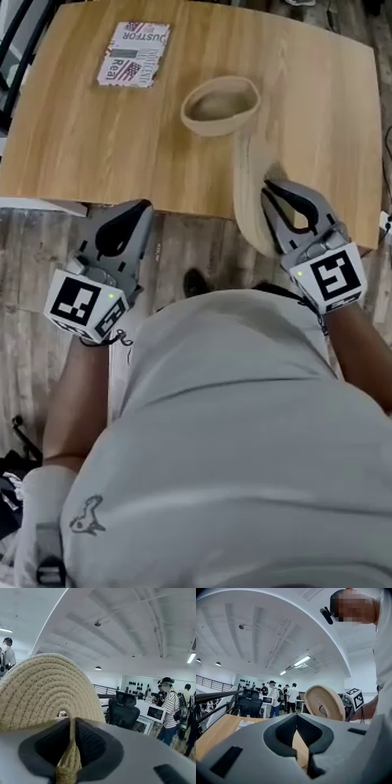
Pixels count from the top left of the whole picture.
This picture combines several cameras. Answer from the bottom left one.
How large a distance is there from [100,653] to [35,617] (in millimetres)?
4971

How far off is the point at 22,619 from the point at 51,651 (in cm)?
370.0

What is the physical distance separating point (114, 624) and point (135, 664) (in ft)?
12.899

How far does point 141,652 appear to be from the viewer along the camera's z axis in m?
5.255

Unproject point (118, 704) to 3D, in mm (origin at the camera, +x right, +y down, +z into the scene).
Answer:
(296, 267, 1256)

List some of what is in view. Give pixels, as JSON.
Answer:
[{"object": "lid", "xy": [41, 690]}]

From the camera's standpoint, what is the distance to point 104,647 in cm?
541.1

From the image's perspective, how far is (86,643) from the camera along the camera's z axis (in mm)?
5011

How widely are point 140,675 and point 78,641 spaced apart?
16.044ft

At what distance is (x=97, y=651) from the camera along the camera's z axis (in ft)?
20.123

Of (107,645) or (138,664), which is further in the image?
(138,664)

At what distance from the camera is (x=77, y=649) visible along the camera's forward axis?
587.2 cm

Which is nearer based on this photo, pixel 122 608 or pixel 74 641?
pixel 122 608

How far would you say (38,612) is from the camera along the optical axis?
2095mm

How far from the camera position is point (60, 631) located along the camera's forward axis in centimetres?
356.6

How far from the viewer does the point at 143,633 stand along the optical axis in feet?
10.723

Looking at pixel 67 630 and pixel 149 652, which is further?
pixel 149 652

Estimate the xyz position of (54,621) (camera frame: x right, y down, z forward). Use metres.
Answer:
(-0.653, -1.065, 1.011)
